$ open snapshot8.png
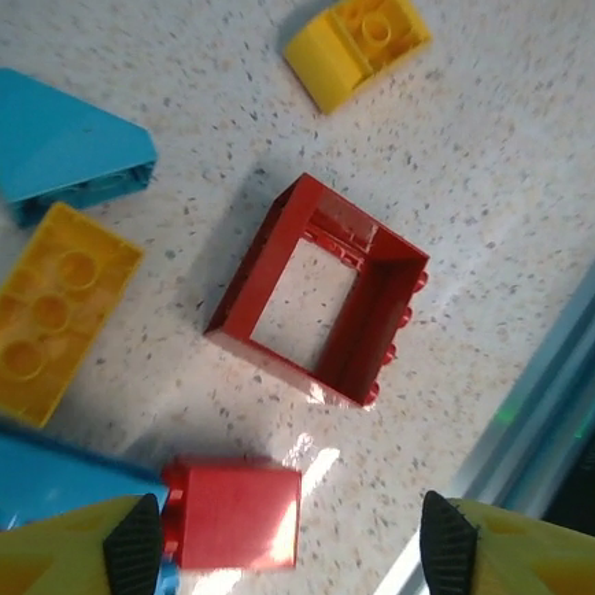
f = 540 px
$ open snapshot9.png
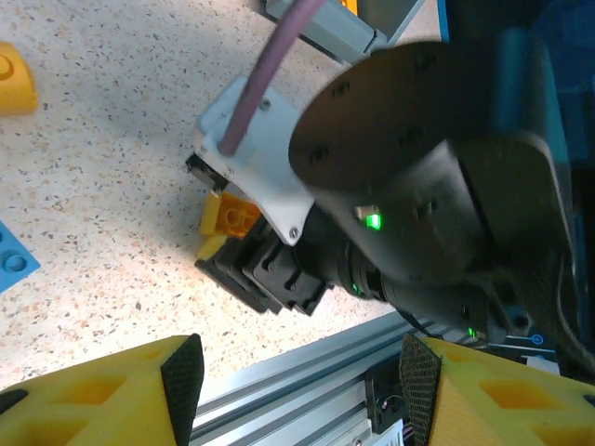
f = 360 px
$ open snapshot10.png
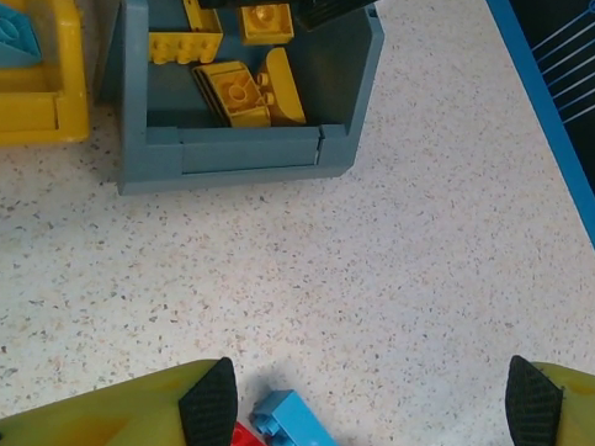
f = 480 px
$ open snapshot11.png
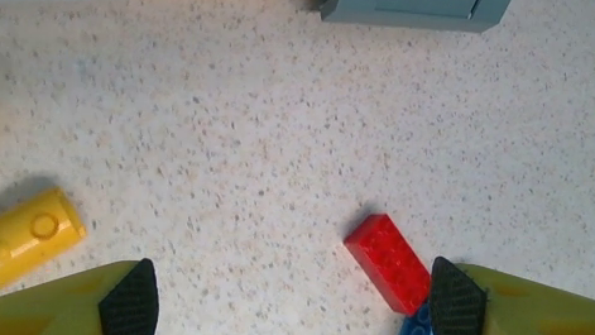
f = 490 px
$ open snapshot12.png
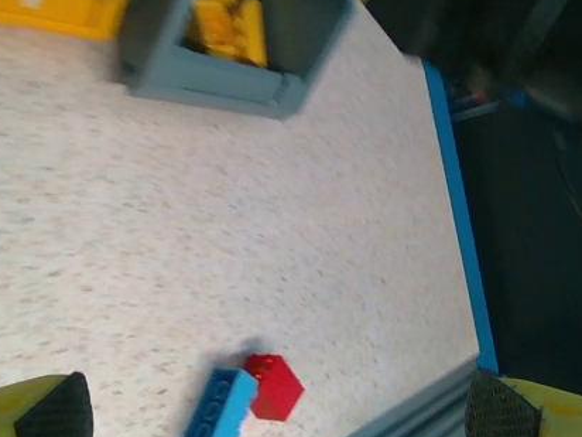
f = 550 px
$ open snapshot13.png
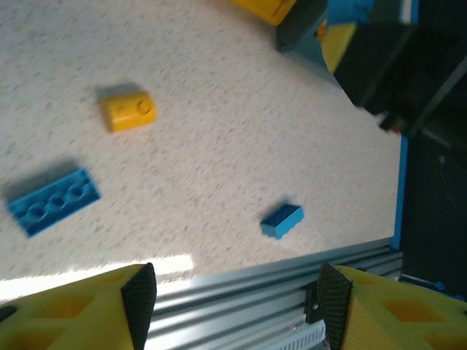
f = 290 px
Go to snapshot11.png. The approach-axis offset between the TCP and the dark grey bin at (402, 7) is 28 centimetres.
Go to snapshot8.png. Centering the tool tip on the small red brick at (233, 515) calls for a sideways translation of 2 centimetres left.
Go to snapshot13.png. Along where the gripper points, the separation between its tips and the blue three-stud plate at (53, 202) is 13 centimetres.
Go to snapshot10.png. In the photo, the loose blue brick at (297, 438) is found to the left of the gripper.
